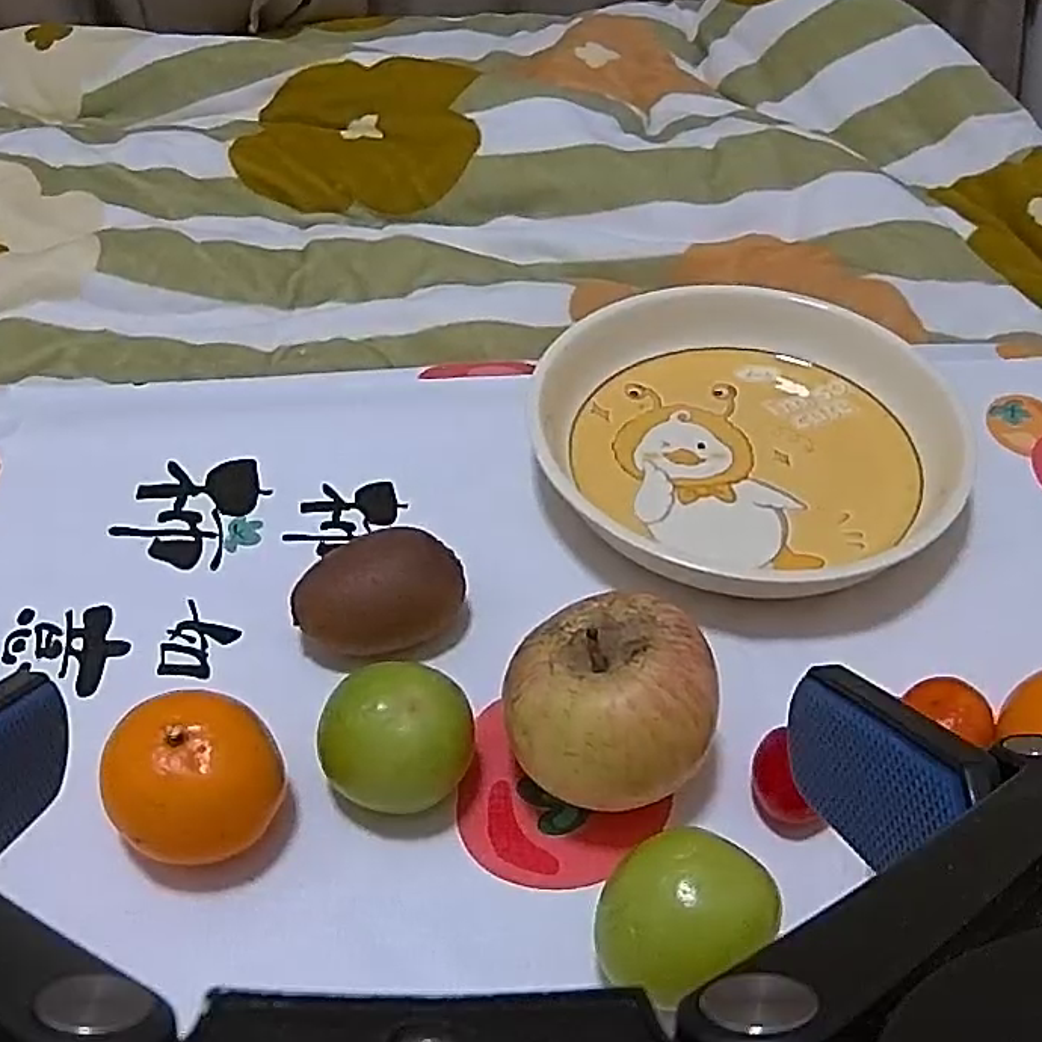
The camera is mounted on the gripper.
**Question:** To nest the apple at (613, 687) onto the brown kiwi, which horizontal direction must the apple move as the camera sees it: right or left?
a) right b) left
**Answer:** b

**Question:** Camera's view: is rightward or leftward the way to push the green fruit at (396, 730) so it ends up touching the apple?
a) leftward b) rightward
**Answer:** b

